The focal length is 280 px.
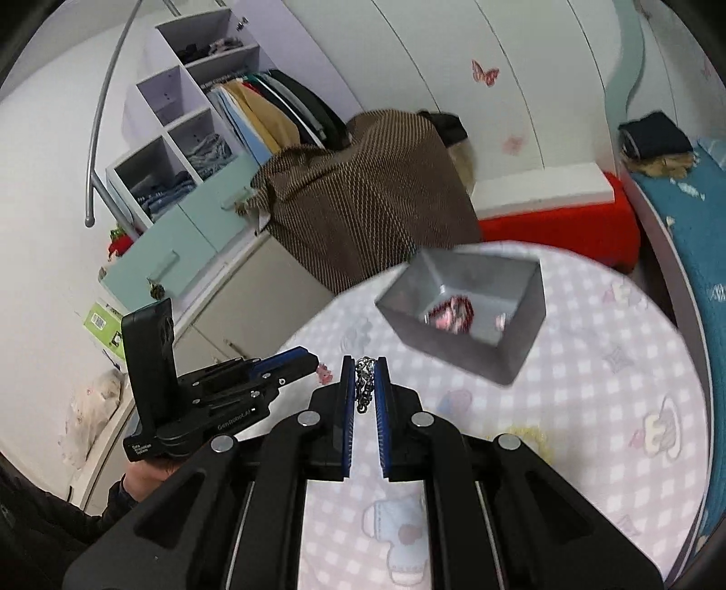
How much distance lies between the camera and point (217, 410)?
0.158 m

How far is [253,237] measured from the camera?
0.965 metres

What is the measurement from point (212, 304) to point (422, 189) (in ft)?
2.422

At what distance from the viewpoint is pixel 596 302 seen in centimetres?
20.6

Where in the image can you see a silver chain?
[363, 384]

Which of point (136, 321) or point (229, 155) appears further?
point (229, 155)

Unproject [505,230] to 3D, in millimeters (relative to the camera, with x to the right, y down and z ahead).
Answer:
(567, -256, 991)

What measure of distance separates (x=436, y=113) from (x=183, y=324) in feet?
3.919

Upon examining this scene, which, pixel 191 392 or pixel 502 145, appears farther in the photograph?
pixel 502 145

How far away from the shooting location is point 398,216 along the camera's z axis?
27.41 inches

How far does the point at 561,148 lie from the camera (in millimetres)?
882

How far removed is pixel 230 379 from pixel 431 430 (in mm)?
206

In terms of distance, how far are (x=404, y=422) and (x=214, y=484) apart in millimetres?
56

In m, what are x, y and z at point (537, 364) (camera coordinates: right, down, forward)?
(0.156, 0.061, 0.209)

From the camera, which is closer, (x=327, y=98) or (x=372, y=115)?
(x=372, y=115)

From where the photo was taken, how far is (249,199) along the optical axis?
91.1 cm

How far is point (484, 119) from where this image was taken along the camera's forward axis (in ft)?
3.216

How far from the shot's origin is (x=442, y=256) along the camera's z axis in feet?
0.982
